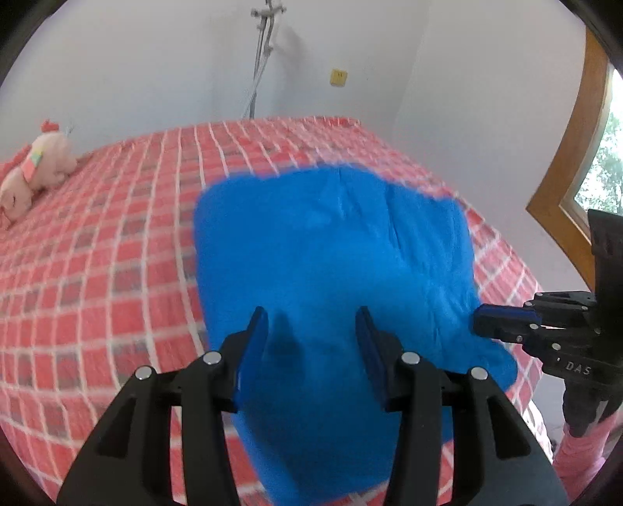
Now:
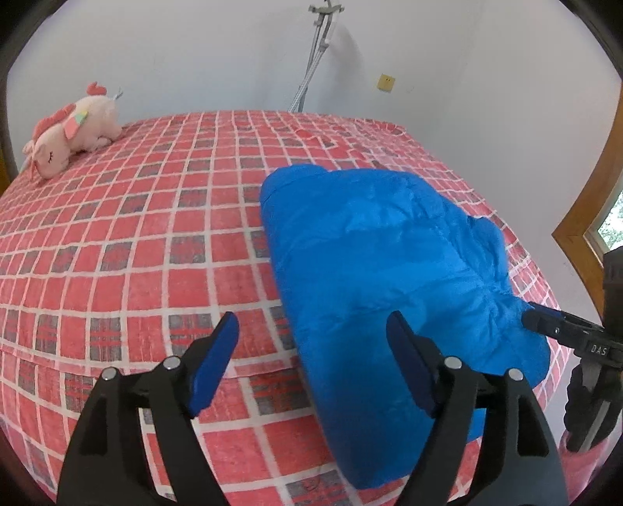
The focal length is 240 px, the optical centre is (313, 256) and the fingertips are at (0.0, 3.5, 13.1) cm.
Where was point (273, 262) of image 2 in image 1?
[201, 283]
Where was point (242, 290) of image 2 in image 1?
[172, 315]
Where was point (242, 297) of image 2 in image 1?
[172, 322]
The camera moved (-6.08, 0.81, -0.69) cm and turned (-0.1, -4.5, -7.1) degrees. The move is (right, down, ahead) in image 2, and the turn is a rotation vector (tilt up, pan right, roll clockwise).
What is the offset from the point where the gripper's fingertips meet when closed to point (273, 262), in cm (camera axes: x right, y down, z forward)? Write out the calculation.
In image 1: (201, 283)
Lens distortion: too large to triangulate
Depth by eye ~ 21.0 cm
Right of the camera = (x - centre x) * depth / focal length = (273 - 313) * 21.0 / 240 = -3.5 cm
Down from the camera = (y - centre y) * depth / focal length = (262 - 256) * 21.0 / 240 = 0.5 cm
From the fingertips = (right, down, depth) - fingertips = (-3.5, 0.5, 21.0) - (0.0, 3.5, 13.1) = (-3.5, -3.0, 7.9) cm
If I closed now, would that point be between the fingertips? no
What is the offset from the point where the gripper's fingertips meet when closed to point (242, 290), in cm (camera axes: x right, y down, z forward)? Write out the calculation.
In image 1: (172, 315)
Lens distortion: too large to triangulate
Depth by eye ~ 21.9 cm
Right of the camera ~ -6.7 cm
Down from the camera ~ 3.2 cm
From the fingertips = (right, down, depth) - fingertips = (-6.7, 3.2, 21.9) - (0.0, 3.5, 13.1) = (-6.7, -0.3, 8.8) cm
If I closed now, would that point be between the fingertips? no
